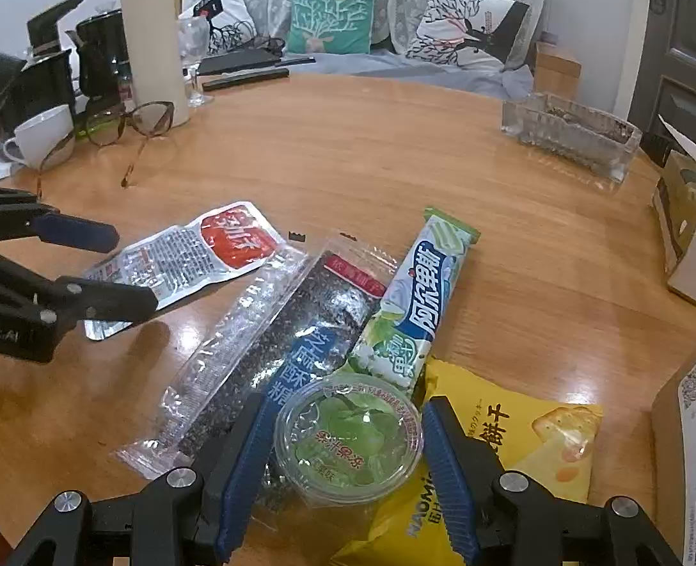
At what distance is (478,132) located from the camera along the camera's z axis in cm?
39.9

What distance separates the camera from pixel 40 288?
12.1 cm

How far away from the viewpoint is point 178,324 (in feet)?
0.60

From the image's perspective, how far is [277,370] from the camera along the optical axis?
150 millimetres

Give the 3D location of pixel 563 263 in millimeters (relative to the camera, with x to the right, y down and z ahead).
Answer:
(138, -14, 225)

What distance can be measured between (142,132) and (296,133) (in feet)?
0.66

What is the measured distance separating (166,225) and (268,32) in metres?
1.71

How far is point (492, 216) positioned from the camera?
0.859ft

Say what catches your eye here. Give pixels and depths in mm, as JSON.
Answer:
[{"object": "green jelly cup", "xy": [348, 440], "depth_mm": 116}]

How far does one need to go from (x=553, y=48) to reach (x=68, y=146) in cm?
139.9

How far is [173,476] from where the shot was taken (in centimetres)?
7.3

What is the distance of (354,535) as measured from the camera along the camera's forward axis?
0.366 ft

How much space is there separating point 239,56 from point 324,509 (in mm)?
1648

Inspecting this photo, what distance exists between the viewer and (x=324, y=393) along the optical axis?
0.13 metres

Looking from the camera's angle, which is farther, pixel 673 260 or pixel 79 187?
pixel 79 187

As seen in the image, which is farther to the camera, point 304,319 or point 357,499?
point 304,319

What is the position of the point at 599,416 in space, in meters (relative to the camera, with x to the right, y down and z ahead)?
(0.103, 0.053, 0.130)

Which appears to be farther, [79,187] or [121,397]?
[79,187]
